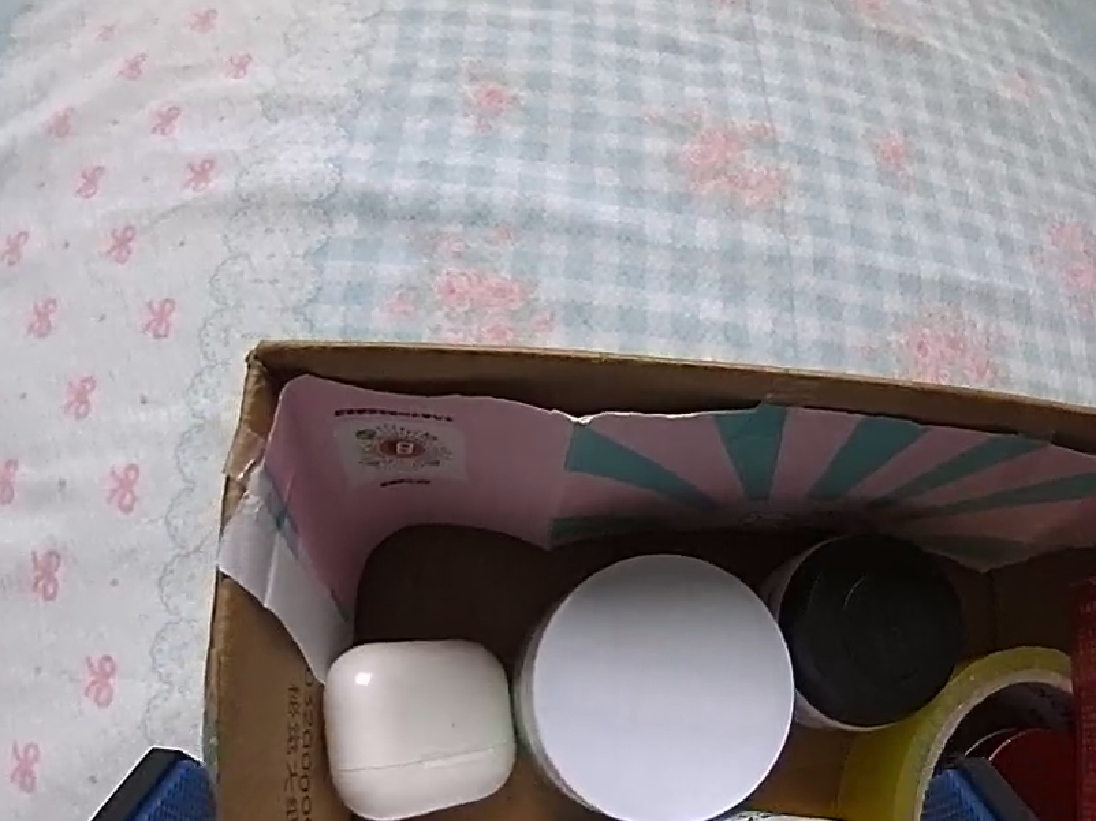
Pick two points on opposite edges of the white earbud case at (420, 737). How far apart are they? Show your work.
Actual span ≈ 4.3 cm
Edges: (413, 641), (426, 815)
Apparent span = √((426 − 413)² + (815 − 641)²) = 174 px
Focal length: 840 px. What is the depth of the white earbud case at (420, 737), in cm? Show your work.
Depth = focal length × actual span / apparent span = 840 × 4.3 / 174 = 20.8 cm
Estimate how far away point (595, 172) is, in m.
0.301
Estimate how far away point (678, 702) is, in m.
0.209
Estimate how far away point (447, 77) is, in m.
0.305
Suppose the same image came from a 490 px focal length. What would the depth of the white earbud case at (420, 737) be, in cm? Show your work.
Depth = focal length × actual span / apparent span = 490 × 4.3 / 174 = 12.1 cm
